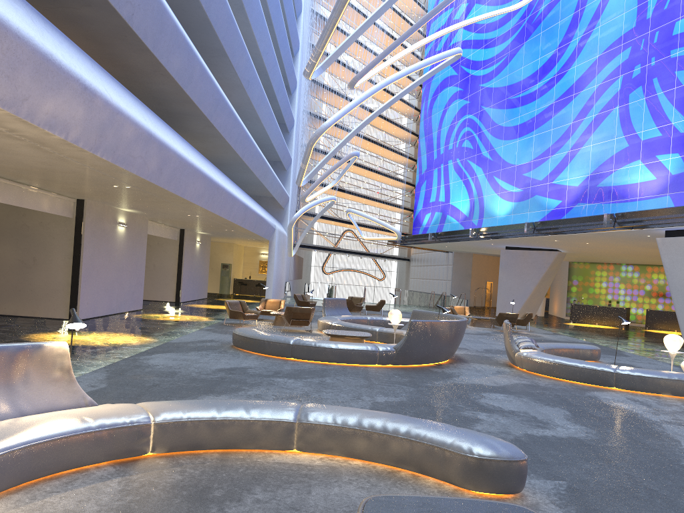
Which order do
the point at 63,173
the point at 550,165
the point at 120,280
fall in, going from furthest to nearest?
the point at 550,165 > the point at 120,280 > the point at 63,173

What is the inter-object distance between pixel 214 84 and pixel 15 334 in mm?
8060

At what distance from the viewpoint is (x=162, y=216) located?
68.9 ft

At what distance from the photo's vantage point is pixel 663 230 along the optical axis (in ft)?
70.6

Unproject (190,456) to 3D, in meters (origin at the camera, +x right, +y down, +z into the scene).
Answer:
(-1.42, 1.68, 5.53)

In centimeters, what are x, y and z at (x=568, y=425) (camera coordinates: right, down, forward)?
(302, 198, 790)

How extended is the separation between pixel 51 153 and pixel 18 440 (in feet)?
21.5

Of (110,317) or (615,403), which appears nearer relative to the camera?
(615,403)

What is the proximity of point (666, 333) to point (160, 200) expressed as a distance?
2567 cm

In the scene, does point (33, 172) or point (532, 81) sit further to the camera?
point (532, 81)

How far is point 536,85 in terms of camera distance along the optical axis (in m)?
29.4

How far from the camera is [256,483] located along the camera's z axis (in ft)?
16.2

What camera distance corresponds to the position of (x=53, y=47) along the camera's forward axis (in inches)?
296

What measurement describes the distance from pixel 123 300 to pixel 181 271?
24.5 ft

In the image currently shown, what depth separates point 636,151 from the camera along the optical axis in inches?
902

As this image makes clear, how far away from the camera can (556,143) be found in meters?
27.6

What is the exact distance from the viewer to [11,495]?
436 cm

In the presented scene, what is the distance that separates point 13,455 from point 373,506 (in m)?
2.71

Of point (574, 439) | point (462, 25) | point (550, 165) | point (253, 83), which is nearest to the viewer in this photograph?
point (574, 439)

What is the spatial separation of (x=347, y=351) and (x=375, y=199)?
44.4 m

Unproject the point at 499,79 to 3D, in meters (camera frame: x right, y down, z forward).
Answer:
(8.70, -10.89, 32.75)

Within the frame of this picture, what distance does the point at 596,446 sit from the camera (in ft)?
22.6

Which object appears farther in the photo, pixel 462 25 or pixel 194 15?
pixel 462 25
